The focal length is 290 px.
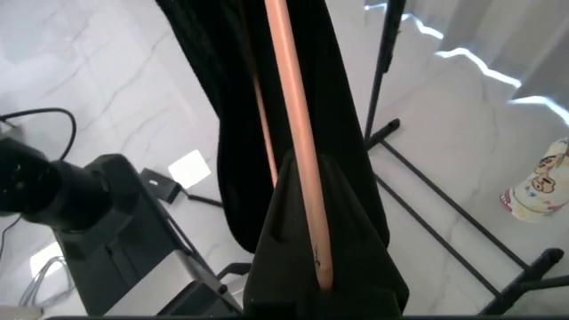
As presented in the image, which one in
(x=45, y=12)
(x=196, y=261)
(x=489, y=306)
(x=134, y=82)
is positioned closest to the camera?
(x=196, y=261)

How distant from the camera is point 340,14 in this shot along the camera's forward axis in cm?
170.3

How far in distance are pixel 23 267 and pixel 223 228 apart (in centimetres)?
90.0

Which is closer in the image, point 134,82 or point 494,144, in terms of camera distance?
point 494,144

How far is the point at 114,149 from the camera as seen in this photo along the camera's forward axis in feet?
4.780

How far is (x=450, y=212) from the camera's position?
110.7cm

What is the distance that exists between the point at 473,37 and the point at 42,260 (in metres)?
2.243

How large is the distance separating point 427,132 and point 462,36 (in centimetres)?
55.2

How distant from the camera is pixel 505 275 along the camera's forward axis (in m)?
0.984

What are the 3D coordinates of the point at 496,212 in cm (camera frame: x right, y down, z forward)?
(81.2, 19.5, 108.4)

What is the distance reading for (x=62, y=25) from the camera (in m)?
2.058

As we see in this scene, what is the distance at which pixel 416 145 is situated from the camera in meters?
1.260

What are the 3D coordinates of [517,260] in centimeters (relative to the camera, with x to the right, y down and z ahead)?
(82.1, 35.0, 99.5)

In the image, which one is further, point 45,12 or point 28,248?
point 45,12

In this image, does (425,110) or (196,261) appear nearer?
(196,261)

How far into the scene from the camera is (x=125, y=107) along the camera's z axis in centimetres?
158.5

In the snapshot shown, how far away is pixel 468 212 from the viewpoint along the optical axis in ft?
3.604

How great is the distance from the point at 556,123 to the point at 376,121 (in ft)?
2.400

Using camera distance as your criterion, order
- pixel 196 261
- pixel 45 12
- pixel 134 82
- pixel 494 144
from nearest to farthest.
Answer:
pixel 196 261 → pixel 494 144 → pixel 134 82 → pixel 45 12

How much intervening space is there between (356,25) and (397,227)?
3.813 feet

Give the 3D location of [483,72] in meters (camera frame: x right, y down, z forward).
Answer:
(0.964, -0.425, 1.372)

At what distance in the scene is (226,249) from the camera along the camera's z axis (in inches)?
45.35

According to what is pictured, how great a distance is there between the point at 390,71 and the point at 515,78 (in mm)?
555
